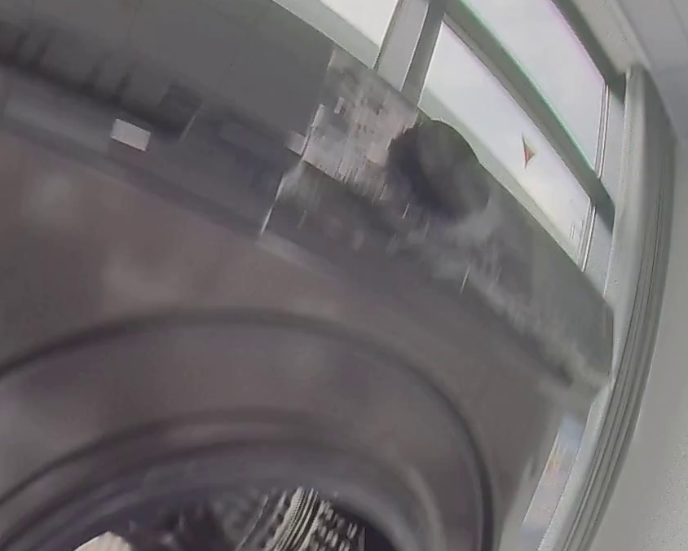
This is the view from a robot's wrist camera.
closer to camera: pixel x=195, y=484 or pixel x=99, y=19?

pixel x=99, y=19

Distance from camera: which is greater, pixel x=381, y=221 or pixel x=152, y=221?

pixel x=381, y=221

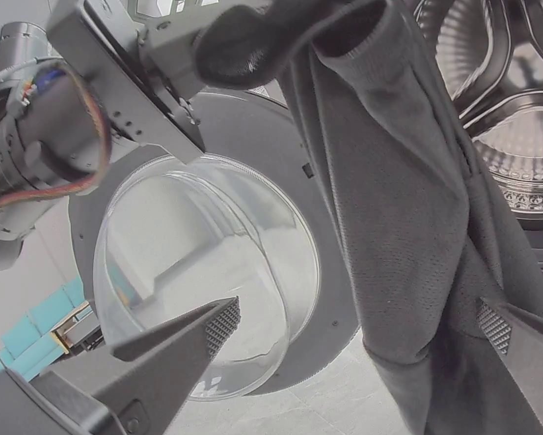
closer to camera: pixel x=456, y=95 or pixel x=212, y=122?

pixel x=212, y=122

